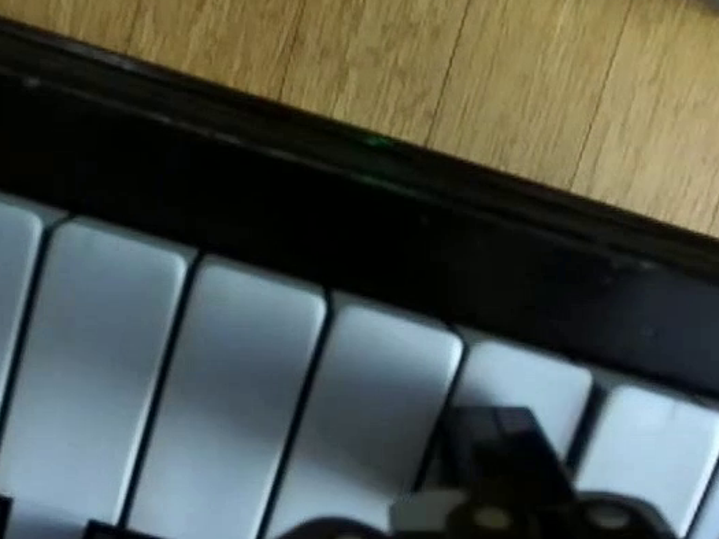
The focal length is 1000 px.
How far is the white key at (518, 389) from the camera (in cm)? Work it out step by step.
Real size ≈ 2.2 cm
Endpoints: (462, 369), (583, 413)
Size in the image = √((583 - 462)² + (413 - 369)²) = 129 px
Depth = focal length × real size / size in the image = 1000 × 2.2 / 129 = 17.1 cm
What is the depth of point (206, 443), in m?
0.17
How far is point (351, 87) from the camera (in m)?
0.90
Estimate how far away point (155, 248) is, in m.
0.16
